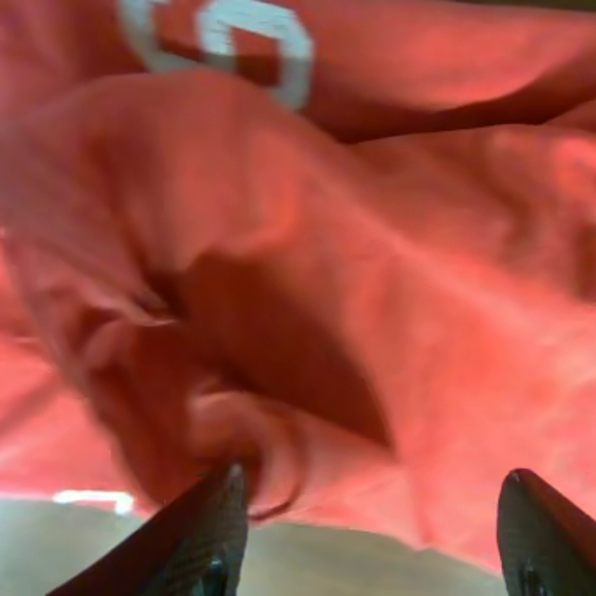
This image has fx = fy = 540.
What is the red fabric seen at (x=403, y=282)'s position relative to the fingertips, in the tool frame?
=> right by 0.009 meters, then up by 0.008 meters, then forward by 0.077 meters
